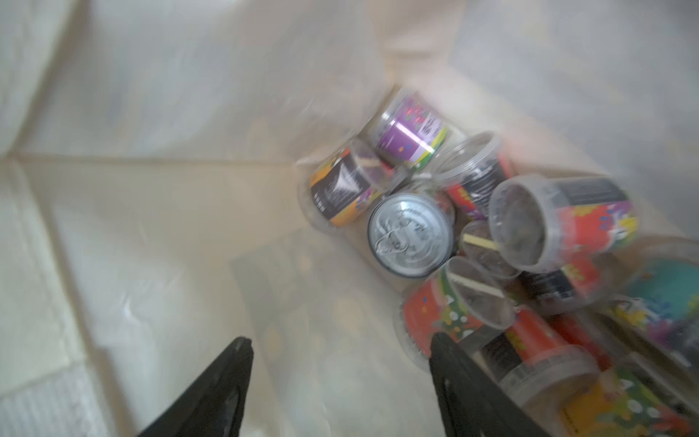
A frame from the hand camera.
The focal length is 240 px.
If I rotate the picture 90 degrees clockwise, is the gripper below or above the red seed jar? Above.
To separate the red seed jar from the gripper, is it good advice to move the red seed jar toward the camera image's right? Yes.
